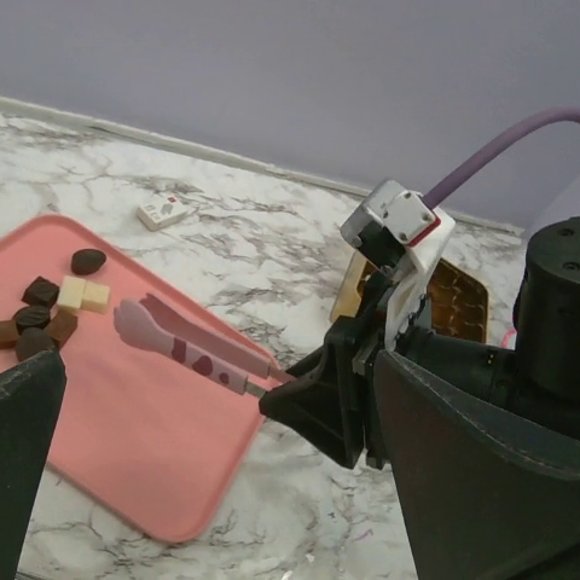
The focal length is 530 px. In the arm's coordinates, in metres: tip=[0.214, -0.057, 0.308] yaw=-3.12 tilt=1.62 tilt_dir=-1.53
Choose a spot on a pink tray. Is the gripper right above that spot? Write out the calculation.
Pink tray: pixel (125, 447)
Where the gripper would land: below the picture
Error right in the picture ≈ 0.023 m
Error up in the picture ≈ 0.117 m
Picture right, in the arm's axes = (cos(yaw), sin(yaw)) = (cos(-3.12), sin(-3.12)) = (-1.000, -0.022)
Picture up, in the arm's axes = (-sin(yaw), cos(yaw)) = (0.022, -1.000)
Move = error right * picture right + error up * picture up = 0.023 * (-1.000, -0.022) + 0.117 * (0.022, -1.000) = (-0.020, -0.118) m
Target = tip + move = (0.214, -0.057) + (-0.020, -0.118) = (0.194, -0.175) m
Length of the move = sqrt((-0.020)^2 + (-0.118)^2) = 0.120 m
Lined up (within 0.02 m)? 0.120 >= 0.02, so no
